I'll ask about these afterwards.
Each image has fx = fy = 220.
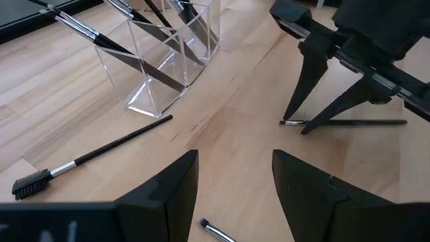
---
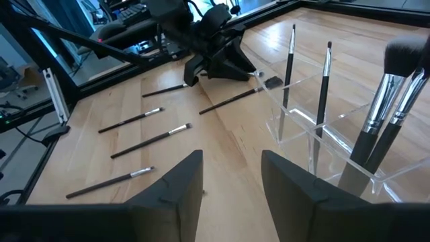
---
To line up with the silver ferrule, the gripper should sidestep right.
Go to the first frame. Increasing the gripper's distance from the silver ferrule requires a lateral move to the right.
